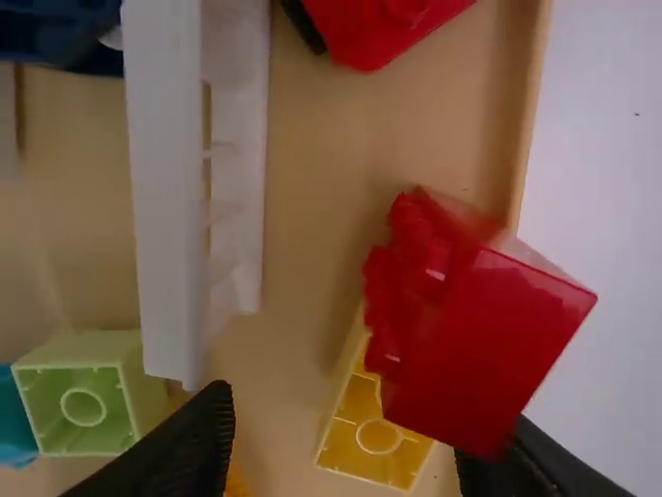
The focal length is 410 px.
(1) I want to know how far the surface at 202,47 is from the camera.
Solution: 7.1 centimetres
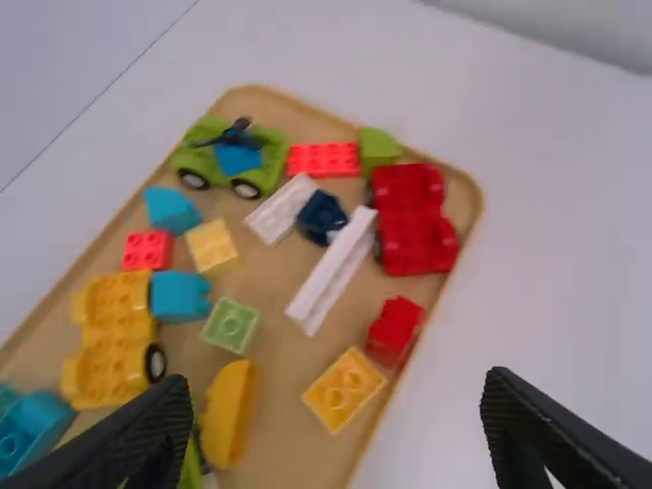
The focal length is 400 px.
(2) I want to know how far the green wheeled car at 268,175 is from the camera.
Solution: 33.6 centimetres
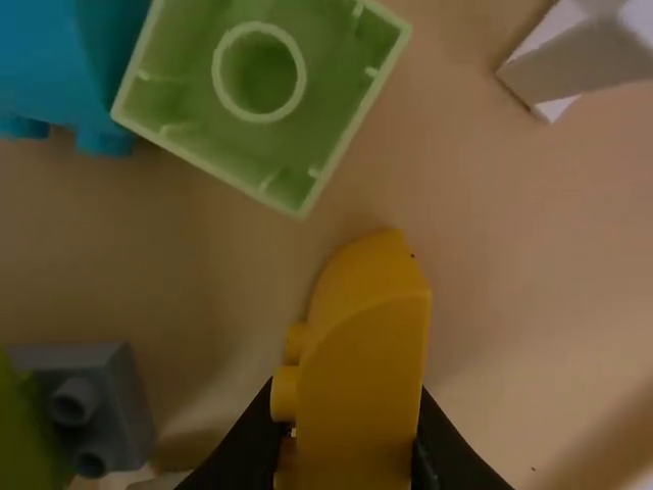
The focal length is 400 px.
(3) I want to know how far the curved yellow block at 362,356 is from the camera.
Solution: 5.8 centimetres
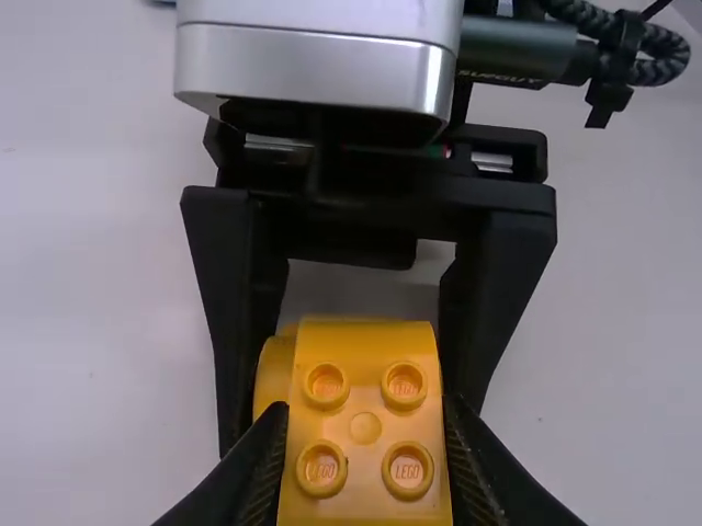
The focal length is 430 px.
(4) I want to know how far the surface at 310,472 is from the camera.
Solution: 8.1 centimetres
